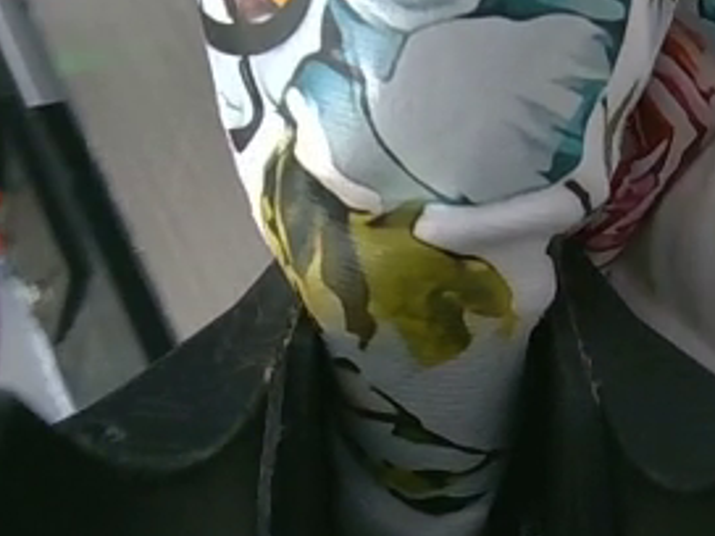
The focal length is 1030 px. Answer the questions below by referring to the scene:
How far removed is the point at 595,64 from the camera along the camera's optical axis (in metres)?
0.091

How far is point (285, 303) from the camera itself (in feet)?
0.363

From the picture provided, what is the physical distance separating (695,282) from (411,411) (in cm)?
5.5

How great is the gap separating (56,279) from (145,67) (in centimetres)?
14.0

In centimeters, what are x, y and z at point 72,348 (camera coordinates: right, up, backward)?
(-11.3, -3.1, -43.5)

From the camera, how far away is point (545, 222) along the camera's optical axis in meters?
0.098

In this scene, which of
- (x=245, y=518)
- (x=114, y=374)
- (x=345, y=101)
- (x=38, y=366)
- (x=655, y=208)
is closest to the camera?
(x=245, y=518)

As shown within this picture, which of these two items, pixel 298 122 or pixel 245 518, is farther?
pixel 298 122

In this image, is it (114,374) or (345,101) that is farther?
(114,374)

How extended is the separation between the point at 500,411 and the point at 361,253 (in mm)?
25

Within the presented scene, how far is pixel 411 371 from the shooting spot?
0.106 metres

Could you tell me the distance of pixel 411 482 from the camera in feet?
0.376

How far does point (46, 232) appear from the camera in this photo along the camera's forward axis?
407mm

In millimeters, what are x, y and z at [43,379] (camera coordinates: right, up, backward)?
(-141, -49, -494)

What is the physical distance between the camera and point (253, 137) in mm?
103

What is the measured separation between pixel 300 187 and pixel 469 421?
0.102 feet

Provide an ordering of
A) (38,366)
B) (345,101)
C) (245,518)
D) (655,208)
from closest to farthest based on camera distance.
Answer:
(245,518)
(345,101)
(655,208)
(38,366)

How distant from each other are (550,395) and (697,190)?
0.148 ft

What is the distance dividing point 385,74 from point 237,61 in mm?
17

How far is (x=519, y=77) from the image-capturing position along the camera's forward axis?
0.090 meters

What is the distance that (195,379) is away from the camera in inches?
3.58

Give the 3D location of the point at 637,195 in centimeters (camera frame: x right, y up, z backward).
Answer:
(3.7, 1.0, -13.5)

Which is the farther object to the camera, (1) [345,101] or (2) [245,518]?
(1) [345,101]
